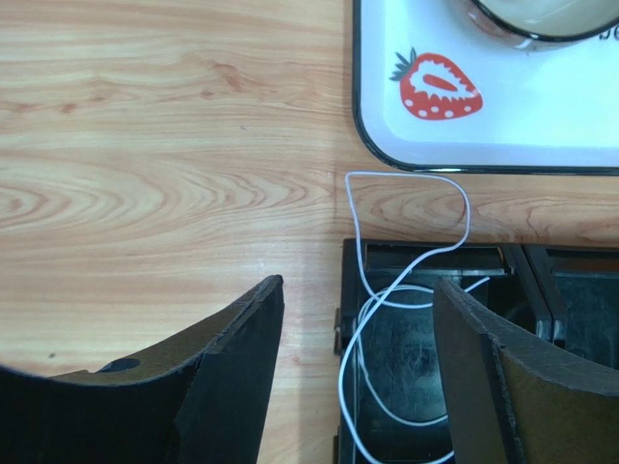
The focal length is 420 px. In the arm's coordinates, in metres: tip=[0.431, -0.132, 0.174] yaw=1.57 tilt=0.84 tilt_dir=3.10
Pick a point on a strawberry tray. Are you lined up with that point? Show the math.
Strawberry tray: pixel (613, 105)
Going straight down, the gripper lands at: (349, 259)
Error right in the image ≈ 0.193 m
Error up in the image ≈ 0.112 m
Image right, in the arm's axes = (cos(yaw), sin(yaw)) = (cos(1.57), sin(1.57)) = (0.001, 1.000)
Image up, in the arm's axes = (-sin(yaw), cos(yaw)) = (-1.000, 0.001)
Move = error right * image right + error up * image up = 0.193 * (0.001, 1.000) + 0.112 * (-1.000, 0.001) = (-0.112, 0.193) m
New position = tip + move = (0.431, -0.132) + (-0.112, 0.193) = (0.319, 0.061) m
Length of the move = sqrt((-0.112)^2 + 0.193^2) = 0.223 m
Lined up (within 0.02 m)? 0.223 >= 0.02, so no
